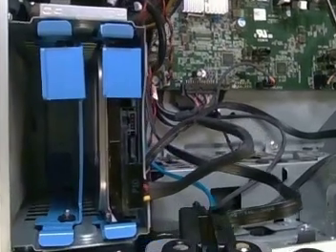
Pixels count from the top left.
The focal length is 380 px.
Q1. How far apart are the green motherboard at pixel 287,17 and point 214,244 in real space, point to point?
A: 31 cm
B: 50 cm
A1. A

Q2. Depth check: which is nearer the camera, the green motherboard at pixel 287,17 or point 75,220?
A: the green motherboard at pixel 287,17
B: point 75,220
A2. B

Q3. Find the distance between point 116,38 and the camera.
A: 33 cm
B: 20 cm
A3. B

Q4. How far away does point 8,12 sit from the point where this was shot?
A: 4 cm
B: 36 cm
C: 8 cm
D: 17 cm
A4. D

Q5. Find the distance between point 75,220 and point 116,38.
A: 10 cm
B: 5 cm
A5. A

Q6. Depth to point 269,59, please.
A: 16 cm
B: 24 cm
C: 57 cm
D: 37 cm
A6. D

